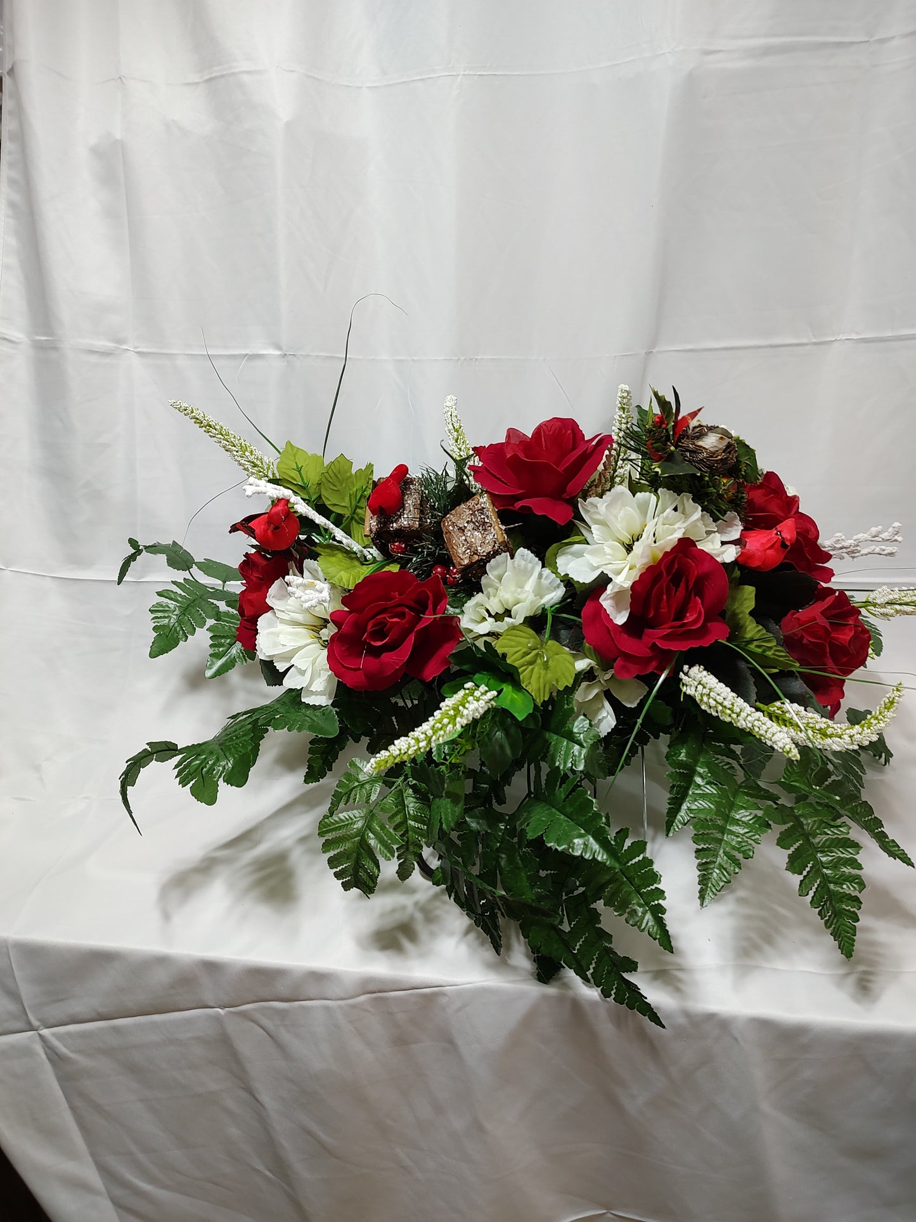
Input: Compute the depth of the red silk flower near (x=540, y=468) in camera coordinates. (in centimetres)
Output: Close to 71.9 cm.
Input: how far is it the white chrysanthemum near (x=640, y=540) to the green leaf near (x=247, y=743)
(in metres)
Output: 0.332 m
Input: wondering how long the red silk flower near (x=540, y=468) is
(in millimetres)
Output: About 104 mm.
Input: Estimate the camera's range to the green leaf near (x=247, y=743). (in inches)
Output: Its depth is about 29.0 in.
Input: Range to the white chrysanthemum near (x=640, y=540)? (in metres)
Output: The depth is 0.691 m.
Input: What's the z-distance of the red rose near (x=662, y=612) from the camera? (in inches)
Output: I'd estimate 26.2 in.
